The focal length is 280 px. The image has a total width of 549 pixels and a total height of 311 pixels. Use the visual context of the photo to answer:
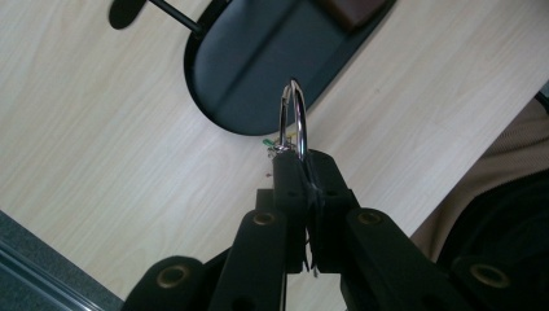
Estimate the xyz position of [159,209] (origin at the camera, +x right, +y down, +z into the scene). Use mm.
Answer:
(-142, 66, 347)

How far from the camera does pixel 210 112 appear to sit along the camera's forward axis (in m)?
0.335

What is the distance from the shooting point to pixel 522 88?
0.337 meters

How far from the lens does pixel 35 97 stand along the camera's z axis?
332 mm

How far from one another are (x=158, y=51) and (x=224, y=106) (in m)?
0.101

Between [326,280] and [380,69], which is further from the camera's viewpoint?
[326,280]

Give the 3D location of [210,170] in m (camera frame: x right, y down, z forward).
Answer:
(-0.078, 0.018, 0.343)

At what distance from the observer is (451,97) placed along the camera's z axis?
33.7 centimetres

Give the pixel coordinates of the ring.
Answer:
[294,119]

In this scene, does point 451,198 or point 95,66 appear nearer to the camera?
point 95,66

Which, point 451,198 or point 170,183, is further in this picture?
point 451,198

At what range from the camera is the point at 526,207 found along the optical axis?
36.8 centimetres

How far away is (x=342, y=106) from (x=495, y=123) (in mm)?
189

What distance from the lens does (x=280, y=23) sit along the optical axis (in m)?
0.326

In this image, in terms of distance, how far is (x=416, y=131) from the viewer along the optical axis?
1.118ft

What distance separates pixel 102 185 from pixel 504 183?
0.530 metres

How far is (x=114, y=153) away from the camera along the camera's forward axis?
0.340 m

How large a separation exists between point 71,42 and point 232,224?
288 mm
